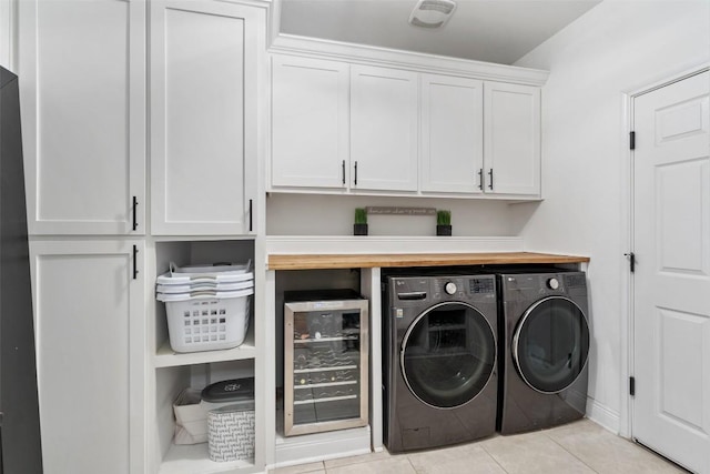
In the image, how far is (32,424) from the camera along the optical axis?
1.42 m

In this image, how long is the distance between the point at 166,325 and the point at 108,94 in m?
1.12

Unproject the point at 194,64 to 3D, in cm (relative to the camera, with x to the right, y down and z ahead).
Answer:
(-72, -77, 158)

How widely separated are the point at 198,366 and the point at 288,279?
81 cm

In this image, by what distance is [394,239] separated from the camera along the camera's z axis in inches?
107

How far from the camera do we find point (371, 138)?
240 centimetres

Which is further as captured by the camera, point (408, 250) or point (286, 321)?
point (408, 250)

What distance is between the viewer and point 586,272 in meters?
2.33

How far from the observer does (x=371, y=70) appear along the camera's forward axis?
238 centimetres

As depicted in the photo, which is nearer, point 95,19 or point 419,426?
point 95,19

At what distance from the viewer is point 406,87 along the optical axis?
2443mm

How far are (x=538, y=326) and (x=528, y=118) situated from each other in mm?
1588

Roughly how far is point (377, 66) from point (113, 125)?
164 centimetres

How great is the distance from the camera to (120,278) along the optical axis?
4.96 ft

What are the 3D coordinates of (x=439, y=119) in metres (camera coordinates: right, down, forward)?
(0.61, -0.85, 2.52)

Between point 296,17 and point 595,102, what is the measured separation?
2.04m

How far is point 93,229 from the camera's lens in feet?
4.84

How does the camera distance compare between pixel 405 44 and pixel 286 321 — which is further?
pixel 405 44

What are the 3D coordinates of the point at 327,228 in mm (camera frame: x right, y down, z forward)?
(-206, -67, 2656)

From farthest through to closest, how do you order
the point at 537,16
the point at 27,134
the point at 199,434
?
1. the point at 537,16
2. the point at 199,434
3. the point at 27,134

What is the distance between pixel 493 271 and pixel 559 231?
74 centimetres

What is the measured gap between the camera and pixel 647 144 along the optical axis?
1949 mm

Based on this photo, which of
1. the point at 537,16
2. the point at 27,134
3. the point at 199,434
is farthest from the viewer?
the point at 537,16
